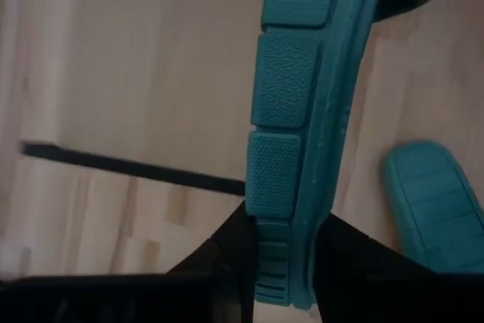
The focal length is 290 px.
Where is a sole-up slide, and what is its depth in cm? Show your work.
Location: (447, 235)
Endpoints: (401, 238), (476, 199)
Size in the image = √((476 − 401)² + (238 − 199)²) = 85 px
Physical size ≈ 9.4 cm
Depth = focal length × physical size / size in the image = 290 × 9.4 / 85 = 32.1 cm
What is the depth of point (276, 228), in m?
0.09
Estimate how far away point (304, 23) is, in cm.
7.8
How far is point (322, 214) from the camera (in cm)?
8.7
